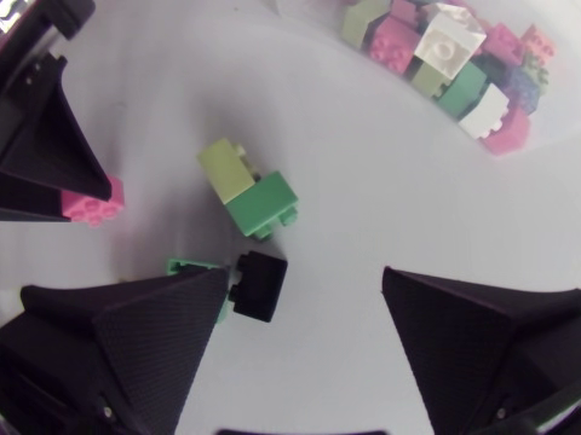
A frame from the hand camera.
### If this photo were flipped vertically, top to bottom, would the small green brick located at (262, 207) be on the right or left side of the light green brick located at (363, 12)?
left

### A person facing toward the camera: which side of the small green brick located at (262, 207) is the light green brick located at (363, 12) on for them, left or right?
left

